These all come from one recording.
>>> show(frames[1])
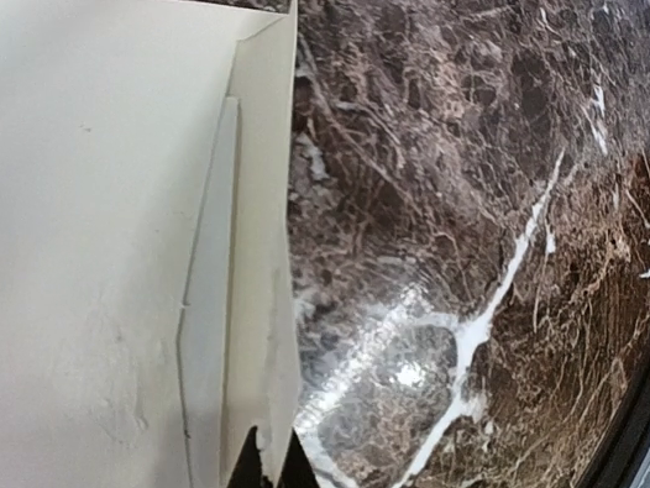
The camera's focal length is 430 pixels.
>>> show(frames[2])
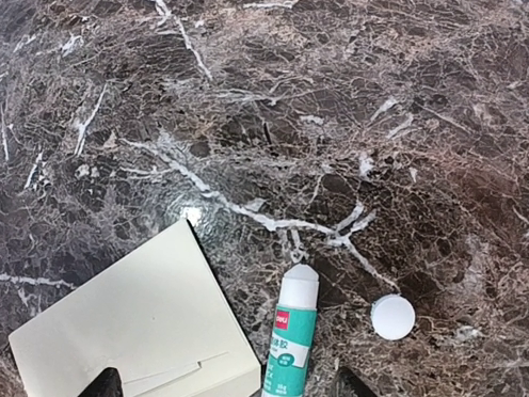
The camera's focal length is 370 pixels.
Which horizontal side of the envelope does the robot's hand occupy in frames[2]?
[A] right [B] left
[A]
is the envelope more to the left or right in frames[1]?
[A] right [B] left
[B]
